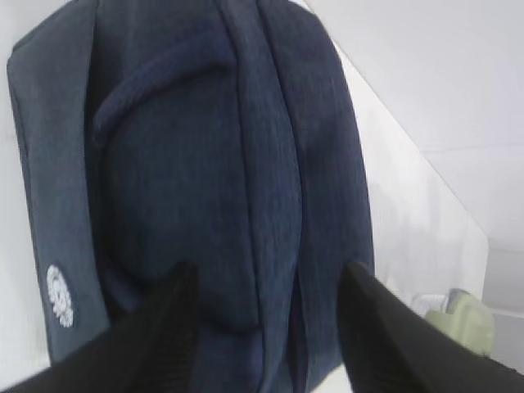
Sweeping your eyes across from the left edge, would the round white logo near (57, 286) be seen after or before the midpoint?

before

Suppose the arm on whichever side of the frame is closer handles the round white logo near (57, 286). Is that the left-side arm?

yes

